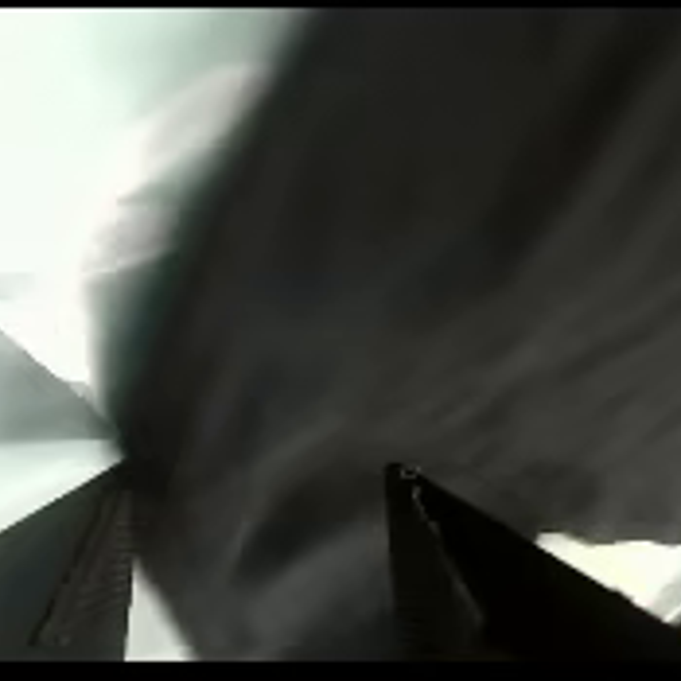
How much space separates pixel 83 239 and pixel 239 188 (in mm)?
25

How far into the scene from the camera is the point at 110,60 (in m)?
0.116

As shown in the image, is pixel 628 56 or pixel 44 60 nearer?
pixel 44 60

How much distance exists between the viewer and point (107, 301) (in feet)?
0.470

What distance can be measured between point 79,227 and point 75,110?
0.74 inches

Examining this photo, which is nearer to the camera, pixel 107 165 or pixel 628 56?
pixel 107 165

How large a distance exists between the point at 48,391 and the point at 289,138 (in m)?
0.056

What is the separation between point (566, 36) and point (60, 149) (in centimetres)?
9.0

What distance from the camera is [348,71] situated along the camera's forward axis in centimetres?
13.9

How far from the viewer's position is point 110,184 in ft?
0.423

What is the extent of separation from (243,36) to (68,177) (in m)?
0.030

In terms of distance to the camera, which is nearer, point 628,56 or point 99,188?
point 99,188

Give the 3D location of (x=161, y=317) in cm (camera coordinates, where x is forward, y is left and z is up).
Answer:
(15.3, 2.9, 0.4)

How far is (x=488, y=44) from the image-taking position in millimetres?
153

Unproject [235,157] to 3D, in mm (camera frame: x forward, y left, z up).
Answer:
(138, 16, 27)

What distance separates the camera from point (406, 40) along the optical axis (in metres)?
0.143

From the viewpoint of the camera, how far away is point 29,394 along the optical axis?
0.147 meters

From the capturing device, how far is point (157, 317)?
0.499 ft

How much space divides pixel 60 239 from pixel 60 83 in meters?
0.024

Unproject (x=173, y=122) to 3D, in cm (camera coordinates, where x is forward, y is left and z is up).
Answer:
(12.8, 2.3, 3.0)

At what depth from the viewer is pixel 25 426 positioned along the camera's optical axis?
0.152 meters
